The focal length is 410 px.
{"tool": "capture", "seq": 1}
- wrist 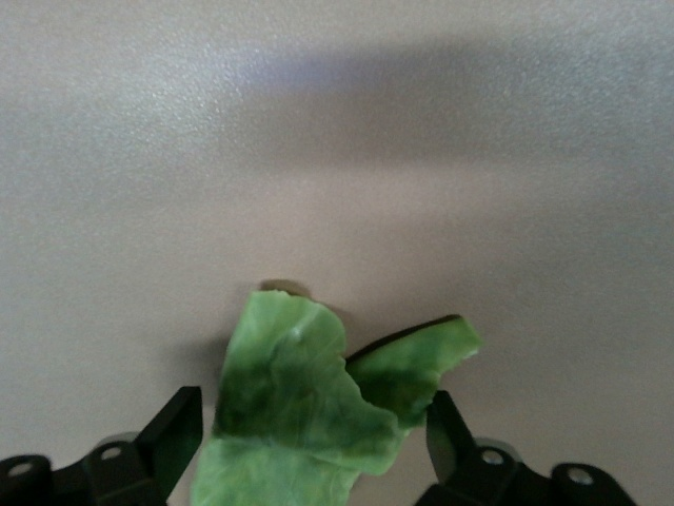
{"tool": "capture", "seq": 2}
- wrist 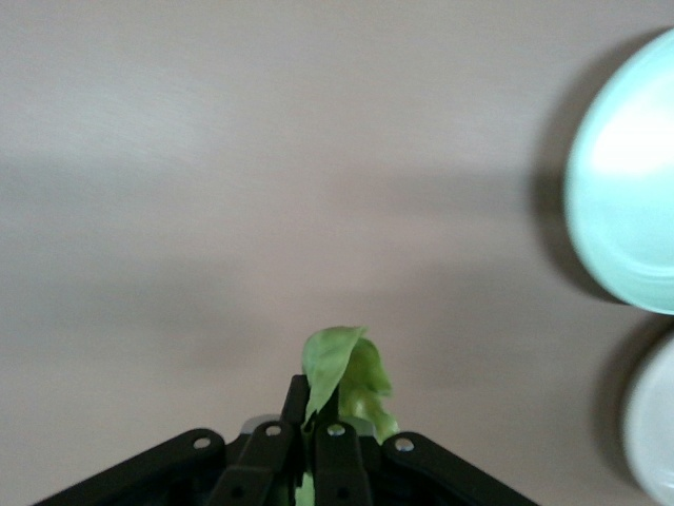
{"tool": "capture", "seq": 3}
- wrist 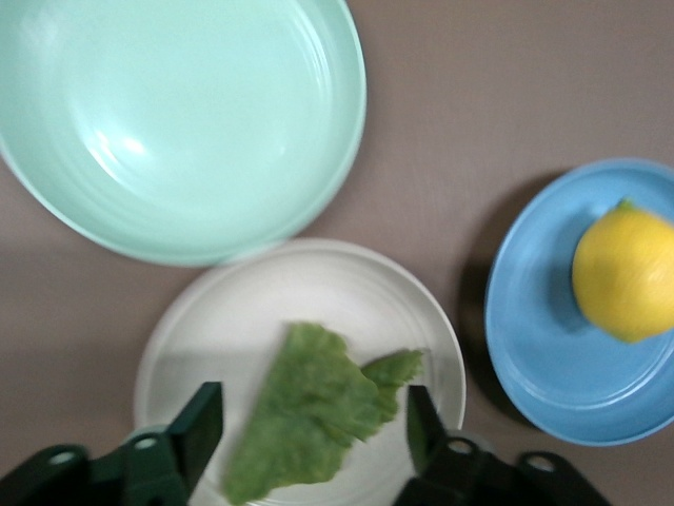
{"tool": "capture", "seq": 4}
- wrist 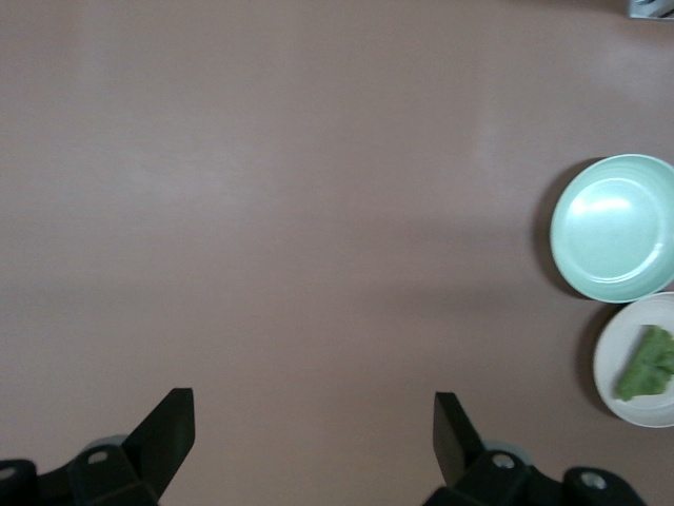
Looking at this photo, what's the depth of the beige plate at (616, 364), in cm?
58.1 centimetres
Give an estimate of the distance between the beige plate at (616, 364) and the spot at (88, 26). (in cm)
84.2 centimetres
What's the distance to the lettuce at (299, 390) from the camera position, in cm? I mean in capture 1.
12.7 centimetres
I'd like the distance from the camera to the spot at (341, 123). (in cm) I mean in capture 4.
53.3 centimetres
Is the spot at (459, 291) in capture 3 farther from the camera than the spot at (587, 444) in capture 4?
no
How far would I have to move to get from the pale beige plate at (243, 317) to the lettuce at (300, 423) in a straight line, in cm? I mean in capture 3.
7.4 centimetres
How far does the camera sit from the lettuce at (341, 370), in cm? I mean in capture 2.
13.9 centimetres
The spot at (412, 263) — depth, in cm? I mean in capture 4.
56.0 centimetres
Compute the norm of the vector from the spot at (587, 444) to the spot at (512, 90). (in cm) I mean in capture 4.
52.3 centimetres
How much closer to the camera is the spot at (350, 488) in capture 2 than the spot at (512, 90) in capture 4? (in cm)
44.8 centimetres
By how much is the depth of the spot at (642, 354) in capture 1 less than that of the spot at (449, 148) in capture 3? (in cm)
13.0 centimetres
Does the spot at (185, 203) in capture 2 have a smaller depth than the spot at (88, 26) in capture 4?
yes
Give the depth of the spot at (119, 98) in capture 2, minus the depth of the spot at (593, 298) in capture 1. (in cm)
13.0 centimetres
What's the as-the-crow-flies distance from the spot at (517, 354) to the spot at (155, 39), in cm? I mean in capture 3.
30.0 centimetres
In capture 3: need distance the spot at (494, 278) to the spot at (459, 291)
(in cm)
2.8 centimetres
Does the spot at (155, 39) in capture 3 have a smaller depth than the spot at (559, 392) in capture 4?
yes
